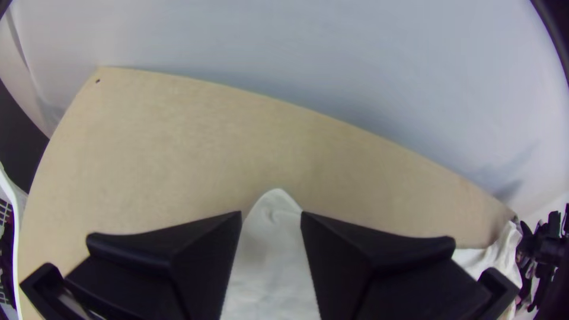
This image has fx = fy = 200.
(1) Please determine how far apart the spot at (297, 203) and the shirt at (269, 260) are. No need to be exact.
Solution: 5 centimetres
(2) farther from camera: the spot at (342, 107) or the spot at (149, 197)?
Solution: The spot at (342, 107)
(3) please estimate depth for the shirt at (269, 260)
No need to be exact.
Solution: 14 centimetres
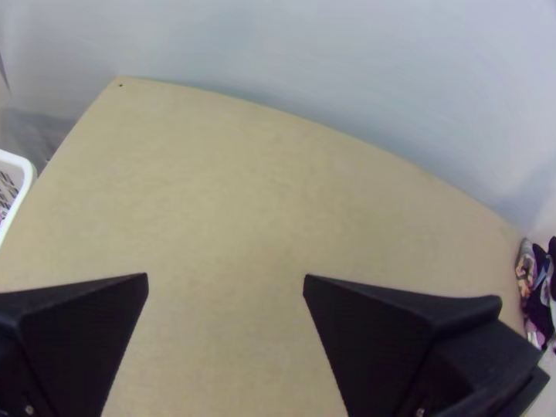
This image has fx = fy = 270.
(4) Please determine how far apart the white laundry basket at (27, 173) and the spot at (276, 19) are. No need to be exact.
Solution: 42 centimetres
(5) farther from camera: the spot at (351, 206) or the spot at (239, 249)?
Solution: The spot at (351, 206)
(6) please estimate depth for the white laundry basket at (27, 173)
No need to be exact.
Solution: 25 centimetres
